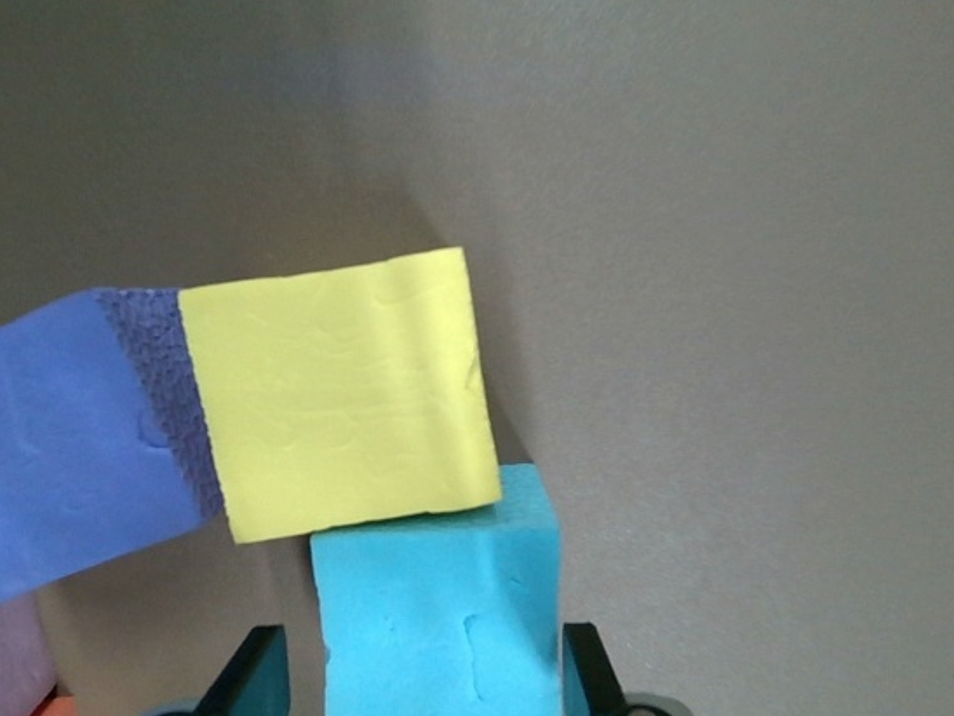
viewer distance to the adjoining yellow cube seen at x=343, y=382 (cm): 15
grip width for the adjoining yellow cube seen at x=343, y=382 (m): 0.06
